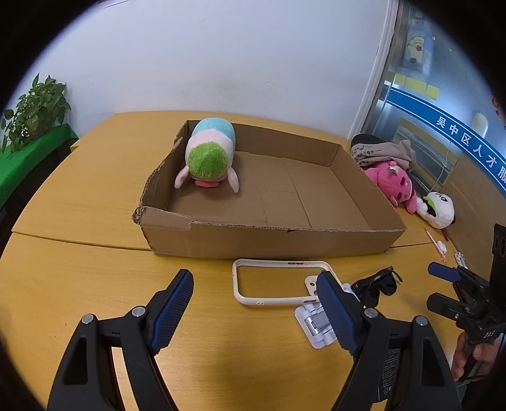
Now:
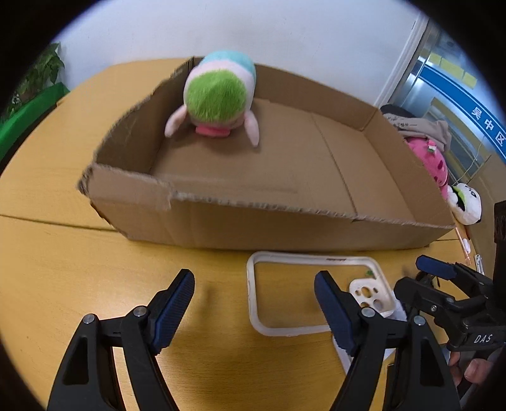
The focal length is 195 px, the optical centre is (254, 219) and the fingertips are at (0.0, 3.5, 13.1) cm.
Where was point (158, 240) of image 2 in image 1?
[176, 253]
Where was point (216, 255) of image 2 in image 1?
[213, 263]
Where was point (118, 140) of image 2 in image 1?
[150, 191]
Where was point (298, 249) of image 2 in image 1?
[265, 256]
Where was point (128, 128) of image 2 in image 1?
[154, 183]
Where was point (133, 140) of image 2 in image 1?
[157, 191]
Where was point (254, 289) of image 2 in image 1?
[236, 281]
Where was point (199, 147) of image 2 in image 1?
[198, 195]
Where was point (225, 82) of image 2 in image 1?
[212, 152]
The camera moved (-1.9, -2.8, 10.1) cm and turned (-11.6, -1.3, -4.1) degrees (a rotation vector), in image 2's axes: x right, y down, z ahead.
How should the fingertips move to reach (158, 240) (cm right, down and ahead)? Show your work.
Match in image 1: (176, 253)
Lens distortion: small
Corrected for the turn = (176, 253) rotated by (11.6, 1.3, 4.1) degrees = (181, 208)
Disparity in y = 208 − 240 = -32 px
Pixels from centre = 208 − 219 = -11 px
Depth = (focal length × move down − pixels from centre × move ahead) / disparity = (195 × (-2.8) − (-11) × 10.1) / (-32) = (-546 − (-111.1)) / (-32) = -434.9 / (-32) = 13.6 cm
Right of the camera ≈ -7.3 cm
Down from the camera ≈ 1.7 cm
Offset = (right, down, depth) − fingertips = (-7.3, 1.7, 13.6) − (0.0, 3.5, 13.1) = (-7.3, -1.8, 0.5) cm
Between the fingers? no
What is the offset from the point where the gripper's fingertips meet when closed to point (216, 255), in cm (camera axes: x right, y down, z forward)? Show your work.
Match in image 1: (213, 263)
Lens distortion: small
Corrected for the turn = (213, 263) rotated by (11.6, 1.3, 4.1) degrees = (217, 220)
Disparity in y = 220 − 255 = -35 px
Pixels from centre = 220 − 219 = 1 px
Depth = (focal length × move down − pixels from centre × move ahead) / disparity = (195 × (-2.8) − 1 × 10.1) / (-35) = (-546 − 10.1) / (-35) = -556.1 / (-35) = 15.9 cm
Right of the camera ≈ -3.1 cm
Down from the camera ≈ 3.1 cm
Offset = (right, down, depth) − fingertips = (-3.1, 3.1, 15.9) − (0.0, 3.5, 13.1) = (-3.1, -0.4, 2.8) cm
Between the fingers? no
